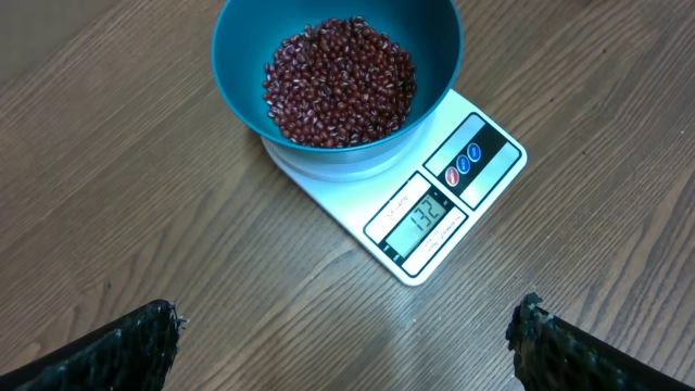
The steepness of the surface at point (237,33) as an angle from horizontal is 78°.
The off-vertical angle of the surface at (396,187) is 83°.
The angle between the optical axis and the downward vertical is 17°.
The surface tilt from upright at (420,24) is 16°.
